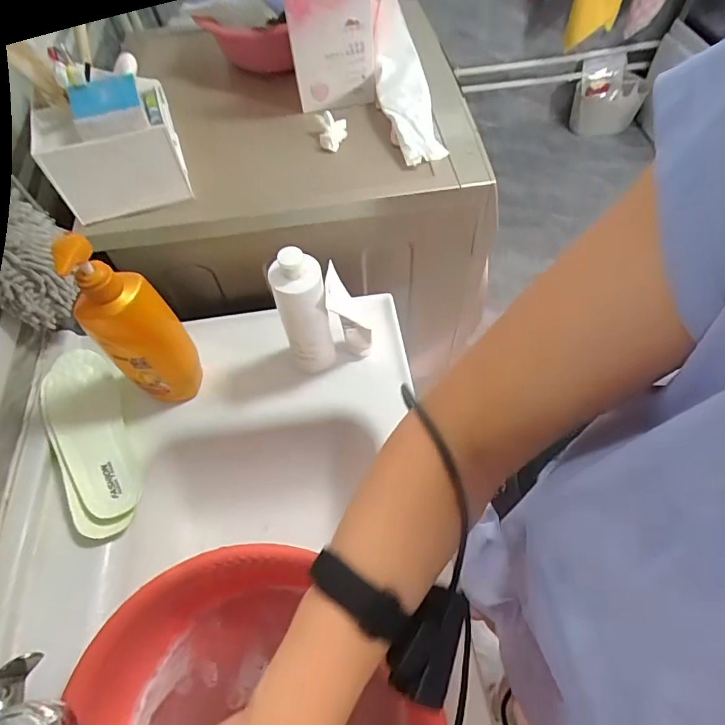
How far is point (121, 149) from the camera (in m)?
0.566
